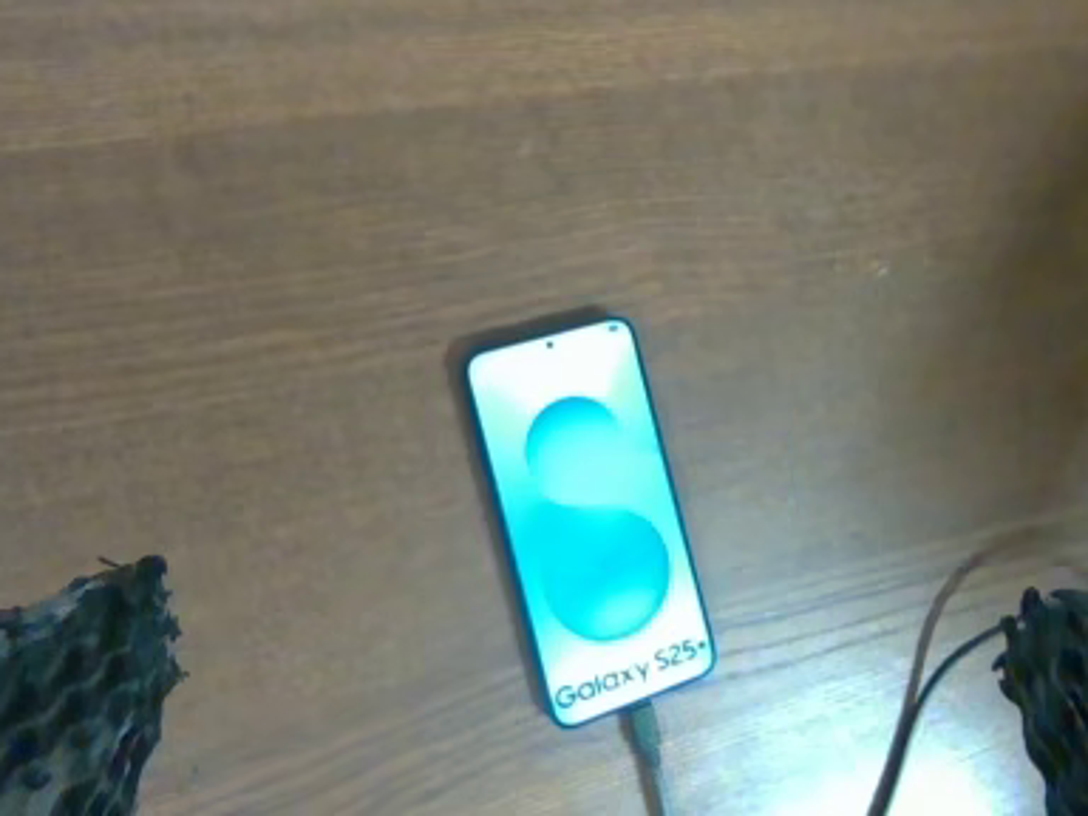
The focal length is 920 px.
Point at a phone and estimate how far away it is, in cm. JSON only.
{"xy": [570, 443], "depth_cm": 38.3}
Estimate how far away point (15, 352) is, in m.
0.33
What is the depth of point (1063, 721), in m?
0.09
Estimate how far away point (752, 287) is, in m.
0.43
